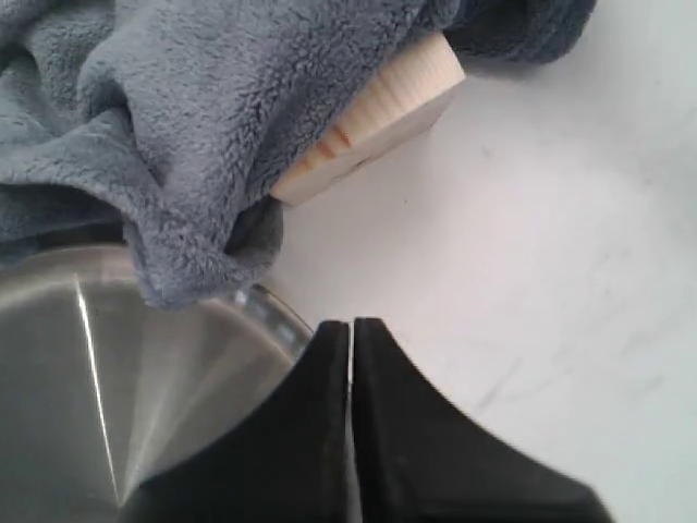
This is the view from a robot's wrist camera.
Work out how far the towel @ 156,117 is from the camera's viewpoint. (in mm) Roughly is fine. Just the number. 168
Operator question: how far should I jog the arm left/right and up/down to center on the towel @ 156,117? (in mm) Roughly is fine. left by 61; up by 48
